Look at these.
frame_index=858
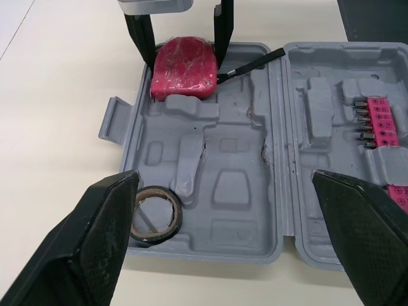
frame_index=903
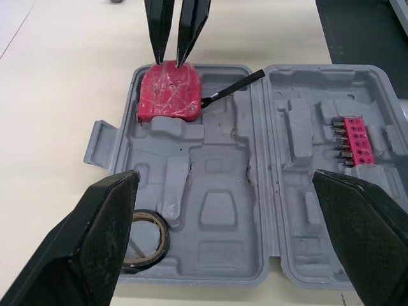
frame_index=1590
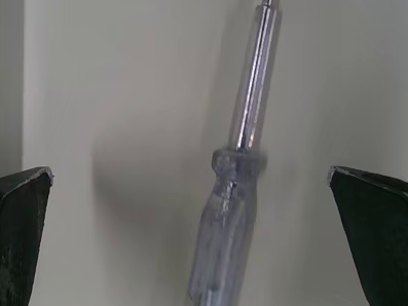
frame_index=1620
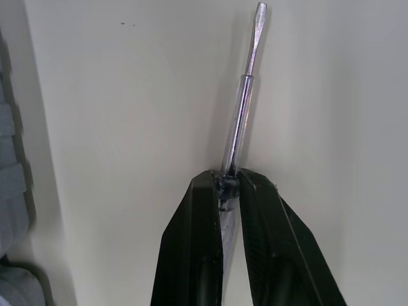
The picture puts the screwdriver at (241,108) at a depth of 3.6 inches.
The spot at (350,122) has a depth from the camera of 3.7 inches.
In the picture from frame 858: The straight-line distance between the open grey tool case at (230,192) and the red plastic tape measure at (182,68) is 4.8 inches.
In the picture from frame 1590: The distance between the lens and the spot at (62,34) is 4.4 inches.
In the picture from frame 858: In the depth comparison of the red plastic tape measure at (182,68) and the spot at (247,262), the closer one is the spot at (247,262).
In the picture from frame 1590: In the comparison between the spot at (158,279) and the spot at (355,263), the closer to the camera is the spot at (355,263).
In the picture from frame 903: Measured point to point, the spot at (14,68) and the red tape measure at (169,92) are 8.1 inches apart.
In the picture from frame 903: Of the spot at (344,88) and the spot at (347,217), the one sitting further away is the spot at (344,88).
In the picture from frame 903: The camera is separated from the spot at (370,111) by 9.1 inches.
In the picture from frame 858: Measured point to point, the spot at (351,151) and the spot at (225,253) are 5.2 inches apart.
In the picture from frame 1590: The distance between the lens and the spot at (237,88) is 4.5 inches.
